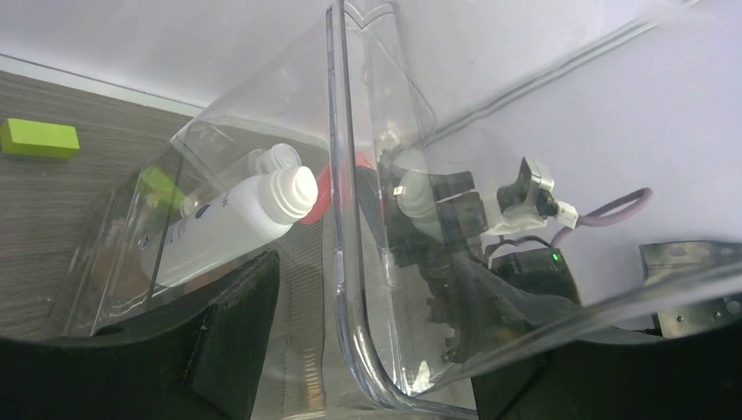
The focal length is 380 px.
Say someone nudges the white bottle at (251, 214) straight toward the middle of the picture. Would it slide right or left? right
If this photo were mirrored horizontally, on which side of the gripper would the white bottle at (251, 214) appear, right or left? right
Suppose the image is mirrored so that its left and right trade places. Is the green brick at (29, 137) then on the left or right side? right
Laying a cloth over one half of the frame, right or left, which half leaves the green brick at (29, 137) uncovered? right
